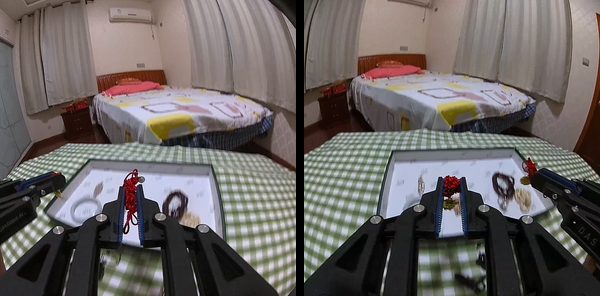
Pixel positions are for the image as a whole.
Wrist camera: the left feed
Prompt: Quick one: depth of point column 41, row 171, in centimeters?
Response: around 39.2 centimeters

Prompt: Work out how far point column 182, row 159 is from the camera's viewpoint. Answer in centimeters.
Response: around 43.3 centimeters

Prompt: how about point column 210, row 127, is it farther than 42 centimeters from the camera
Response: yep

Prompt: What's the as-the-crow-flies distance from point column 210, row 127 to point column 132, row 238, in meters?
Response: around 0.628 meters

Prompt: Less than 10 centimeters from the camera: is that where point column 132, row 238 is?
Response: nope

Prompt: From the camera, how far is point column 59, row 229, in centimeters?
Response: around 5.4 centimeters

